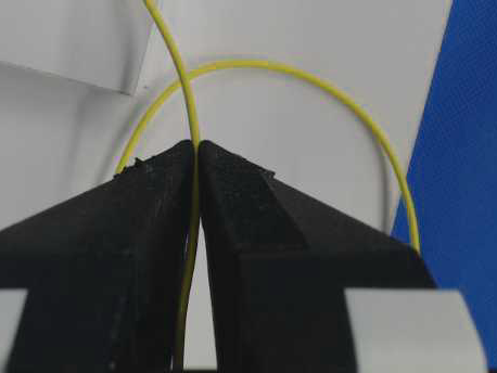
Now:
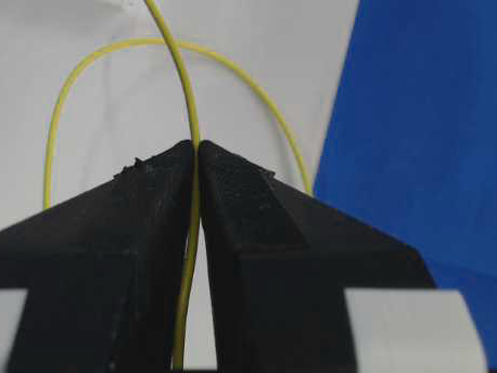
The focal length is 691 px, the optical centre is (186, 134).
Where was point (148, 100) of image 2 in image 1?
hidden
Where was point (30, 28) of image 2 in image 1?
[17, 119]
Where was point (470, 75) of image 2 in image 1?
out of view
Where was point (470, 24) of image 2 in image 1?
out of view
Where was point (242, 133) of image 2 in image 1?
hidden
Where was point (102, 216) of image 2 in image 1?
on the gripper
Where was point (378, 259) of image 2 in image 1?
on the gripper
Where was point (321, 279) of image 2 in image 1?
on the gripper
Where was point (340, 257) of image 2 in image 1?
on the gripper
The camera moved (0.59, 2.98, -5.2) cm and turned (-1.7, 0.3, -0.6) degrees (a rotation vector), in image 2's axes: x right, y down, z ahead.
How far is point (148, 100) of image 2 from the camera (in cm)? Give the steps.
In image 1: hidden, so can't triangulate
Depth by eye ~ 27.9 cm
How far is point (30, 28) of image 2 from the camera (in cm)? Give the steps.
In image 1: (17, 119)
Lens distortion: small
Corrected for the turn = (17, 119) rotated by (1.7, -0.3, 0.6) degrees = (13, 97)
Disparity in y = 97 - 28 = 69 px
Pixels from centre = 97 - 134 = -37 px
Depth = (focal length * move down - pixels from centre * move ahead) / disparity = (691 * 2.98 - (-37) * (-5.2)) / 69 = (2059.18 - 192.4) / 69 = 1866.78 / 69 = 27.1 cm
